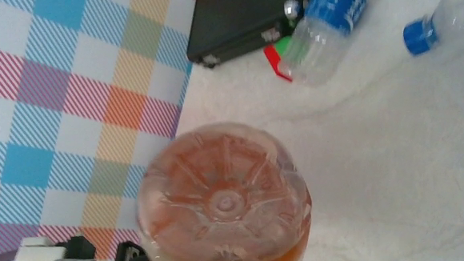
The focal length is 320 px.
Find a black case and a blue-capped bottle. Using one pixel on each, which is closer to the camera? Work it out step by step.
Black case: pixel (239, 17), depth ≈ 50.0 cm
Blue-capped bottle: pixel (316, 50), depth ≈ 39.7 cm
Depths: 39.7 < 50.0
Closer to the camera: blue-capped bottle
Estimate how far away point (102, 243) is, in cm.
79.3
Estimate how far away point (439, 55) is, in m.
0.315
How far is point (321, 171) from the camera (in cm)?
41.0
